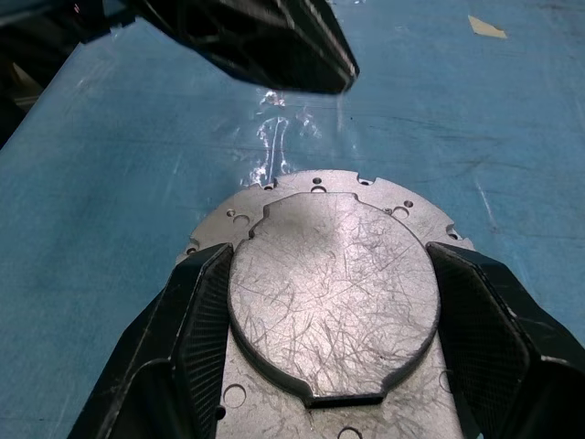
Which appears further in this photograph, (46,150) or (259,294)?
(46,150)

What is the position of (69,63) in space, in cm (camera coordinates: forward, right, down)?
(20.6, -12.9, -9.2)

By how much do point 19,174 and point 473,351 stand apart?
18.7 centimetres

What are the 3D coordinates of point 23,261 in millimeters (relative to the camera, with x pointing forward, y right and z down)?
(134, -102, 15)

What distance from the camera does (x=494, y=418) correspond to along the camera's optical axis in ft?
0.21

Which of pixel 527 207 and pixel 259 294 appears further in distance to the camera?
pixel 527 207

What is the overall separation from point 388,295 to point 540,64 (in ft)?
0.75

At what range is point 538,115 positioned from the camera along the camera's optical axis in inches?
7.74

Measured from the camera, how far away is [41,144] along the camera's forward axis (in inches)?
6.67

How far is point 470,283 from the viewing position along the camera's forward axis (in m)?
0.08

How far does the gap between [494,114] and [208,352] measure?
0.20 metres

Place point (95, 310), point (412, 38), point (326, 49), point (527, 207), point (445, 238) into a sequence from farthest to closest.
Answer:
point (412, 38), point (527, 207), point (95, 310), point (445, 238), point (326, 49)

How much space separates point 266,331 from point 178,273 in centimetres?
2.3

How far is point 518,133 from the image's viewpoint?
18.8 centimetres

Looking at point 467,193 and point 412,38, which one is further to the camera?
point 412,38

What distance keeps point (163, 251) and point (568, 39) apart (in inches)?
11.67

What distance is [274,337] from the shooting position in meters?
0.08

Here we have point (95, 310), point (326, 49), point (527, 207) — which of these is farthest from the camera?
point (527, 207)

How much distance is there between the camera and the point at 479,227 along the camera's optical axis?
0.15 metres

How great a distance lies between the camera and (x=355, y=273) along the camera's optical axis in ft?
0.29

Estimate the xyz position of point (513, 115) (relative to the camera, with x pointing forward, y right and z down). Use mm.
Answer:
(196, 122, -58)

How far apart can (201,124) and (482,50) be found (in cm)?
18.8

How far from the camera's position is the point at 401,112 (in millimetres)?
193
